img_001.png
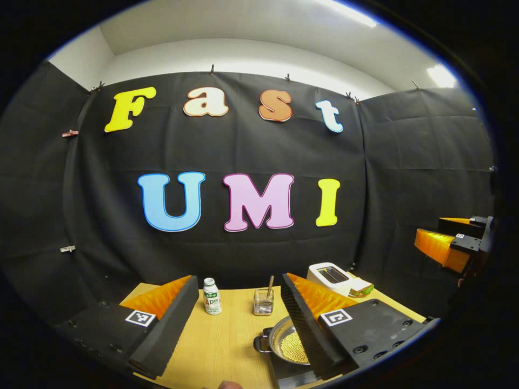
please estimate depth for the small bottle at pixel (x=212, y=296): Measured from the camera, the small bottle at pixel (x=212, y=296) is 19.6 in away.
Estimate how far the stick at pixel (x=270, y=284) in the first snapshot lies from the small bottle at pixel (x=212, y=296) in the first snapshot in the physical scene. The 3D distance between the small bottle at pixel (x=212, y=296) in the first snapshot and the stick at pixel (x=270, y=284) in the first snapshot comes to 8.9 in.
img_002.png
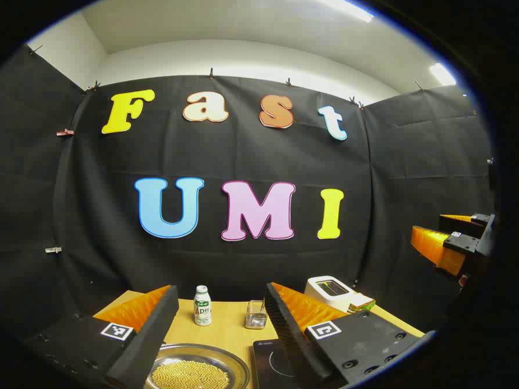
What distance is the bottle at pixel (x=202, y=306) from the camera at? The range from the camera to the bottle at pixel (x=202, y=306) is 19.6 in.
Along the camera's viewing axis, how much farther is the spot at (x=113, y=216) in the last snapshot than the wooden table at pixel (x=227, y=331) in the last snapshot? The range offset of the spot at (x=113, y=216) in the last snapshot beyond the wooden table at pixel (x=227, y=331) in the last snapshot is 7.3 in.
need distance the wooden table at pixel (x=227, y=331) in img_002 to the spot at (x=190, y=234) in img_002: Going straight from the wooden table at pixel (x=227, y=331) in img_002 to the spot at (x=190, y=234) in img_002 covers 19.6 in.
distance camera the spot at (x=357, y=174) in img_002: From where the picture was taken, the spot at (x=357, y=174) in img_002 is about 39.8 in away.
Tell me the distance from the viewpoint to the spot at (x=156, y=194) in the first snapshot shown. In camera coordinates, the spot at (x=156, y=194) in the first snapshot shown has a depth of 27.1 in.
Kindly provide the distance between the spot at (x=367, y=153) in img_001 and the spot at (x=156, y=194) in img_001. The straight-line distance between the spot at (x=367, y=153) in img_001 and the spot at (x=156, y=194) in img_001 is 51.7 in.
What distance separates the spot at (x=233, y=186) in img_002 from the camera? Seen from the camera, the spot at (x=233, y=186) in img_002 lies at a depth of 32.5 in.
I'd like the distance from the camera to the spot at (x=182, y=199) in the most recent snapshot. The spot at (x=182, y=199) in the most recent snapshot lies at roughly 30.2 in from the camera.
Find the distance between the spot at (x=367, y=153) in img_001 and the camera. Looking through the camera, the spot at (x=367, y=153) in img_001 is about 39.8 in away.
